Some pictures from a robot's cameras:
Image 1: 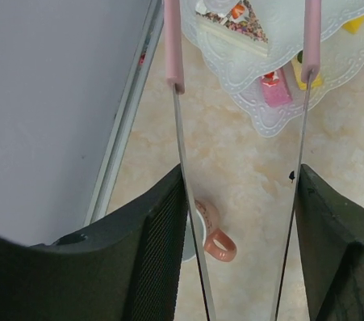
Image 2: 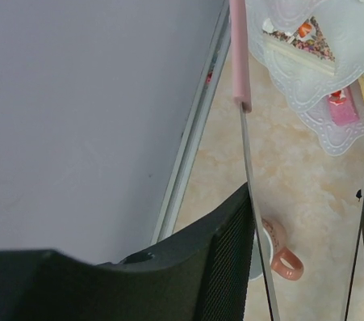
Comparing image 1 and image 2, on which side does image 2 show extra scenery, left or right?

left

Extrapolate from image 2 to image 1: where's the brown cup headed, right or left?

left

